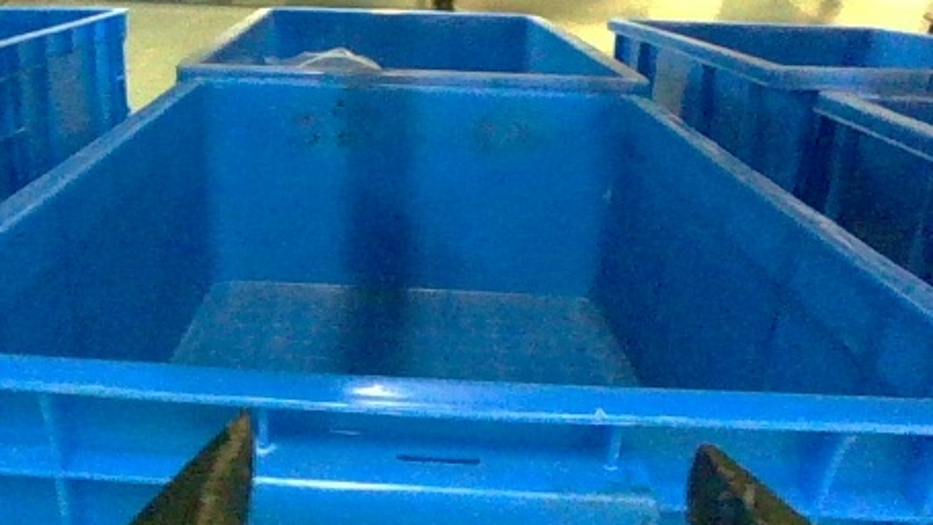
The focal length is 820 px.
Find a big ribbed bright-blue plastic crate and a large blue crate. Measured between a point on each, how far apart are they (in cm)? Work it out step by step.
Big ribbed bright-blue plastic crate: pixel (480, 306), depth ≈ 61.2 cm
Large blue crate: pixel (417, 46), depth ≈ 98.8 cm
Gap across the image ≈ 29.5 cm
Depth gap = 98.8 - 61.2 = 37.6 cm
Total distance = sqrt(gap across the image^2 + depth gap^2) = sqrt(29.5^2 + 37.6^2) = 47.8 cm
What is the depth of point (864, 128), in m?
0.552
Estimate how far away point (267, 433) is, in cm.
19.0
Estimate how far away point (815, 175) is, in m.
0.621
